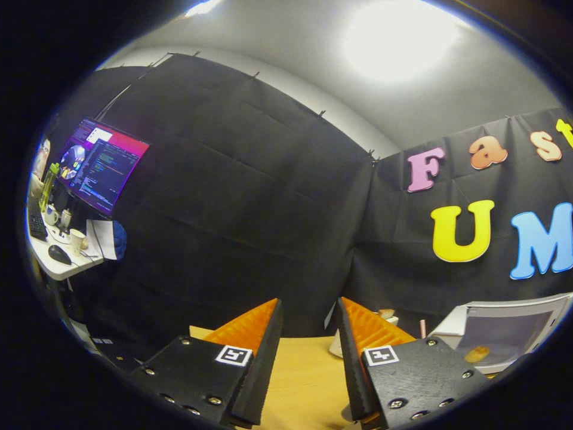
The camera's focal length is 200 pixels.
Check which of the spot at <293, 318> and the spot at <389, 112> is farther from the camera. the spot at <389, 112>
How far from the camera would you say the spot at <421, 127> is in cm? 177.5 cm
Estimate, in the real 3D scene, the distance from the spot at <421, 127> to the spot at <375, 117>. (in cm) 60.6 cm
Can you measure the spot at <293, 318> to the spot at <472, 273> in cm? 81.8 cm
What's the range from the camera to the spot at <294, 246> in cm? 89.5 cm
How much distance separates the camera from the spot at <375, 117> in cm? 194.9 cm
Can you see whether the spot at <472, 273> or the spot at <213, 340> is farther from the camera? the spot at <472, 273>
